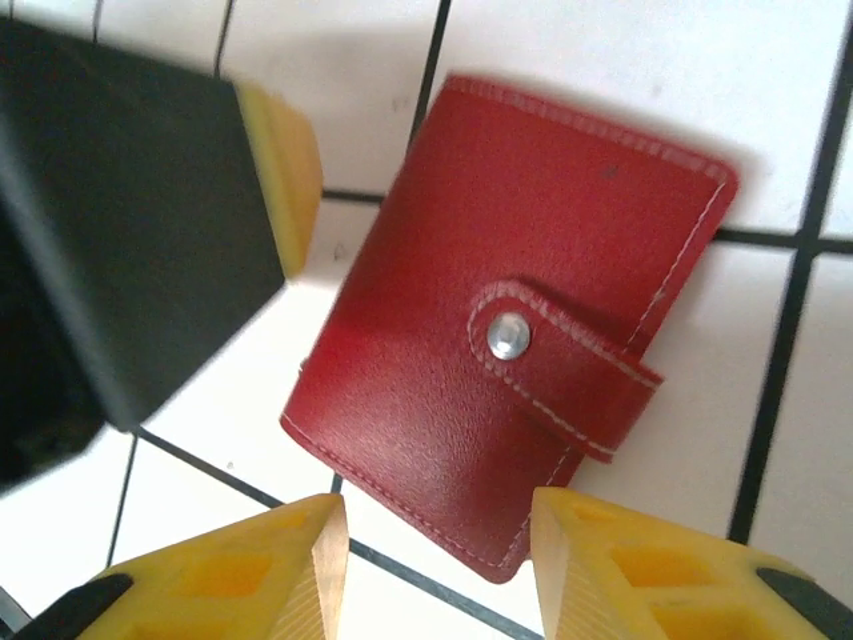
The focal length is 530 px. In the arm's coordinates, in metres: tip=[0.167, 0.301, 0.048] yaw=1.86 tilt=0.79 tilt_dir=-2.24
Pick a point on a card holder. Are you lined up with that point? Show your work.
Card holder: at (467, 387)
Where the gripper would land if lowered straight down: (501, 496)
Offset right in the picture ≈ -0.006 m
Offset up in the picture ≈ 0.024 m
Picture right, in the arm's axes = (cos(yaw), sin(yaw)) = (cos(1.86), sin(1.86)) = (-0.285, 0.958)
Picture up, in the arm's axes = (-sin(yaw), cos(yaw)) = (-0.958, -0.285)
Move = offset right * picture right + offset up * picture up = -0.006 * (-0.285, 0.958) + 0.024 * (-0.958, -0.285) = (-0.021, -0.013) m
Target = tip + move = (0.167, 0.301) + (-0.021, -0.013) = (0.146, 0.288) m
Length of the move = sqrt((-0.021)^2 + (-0.013)^2) = 0.025 m
Lined up (within 0.02 m)? 0.025 >= 0.02, so no
